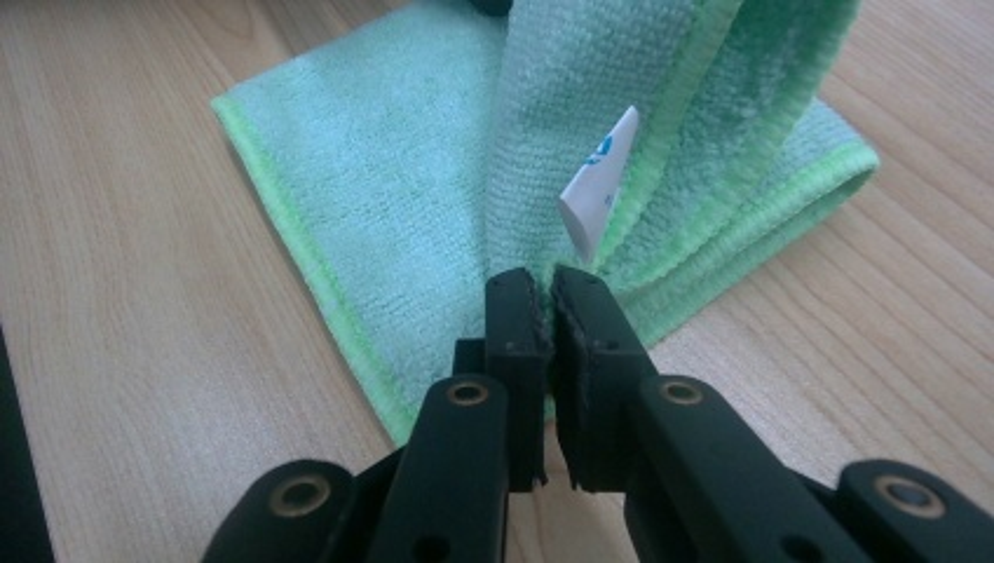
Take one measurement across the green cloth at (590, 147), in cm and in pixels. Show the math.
Real size ≈ 12.3 cm
Edges: (303, 271), (839, 41)
Size in the image = sqrt((839 - 303)^2 + (271 - 41)^2) = 583 px
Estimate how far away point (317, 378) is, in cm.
12.4
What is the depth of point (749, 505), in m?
0.05
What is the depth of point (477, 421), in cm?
6.4
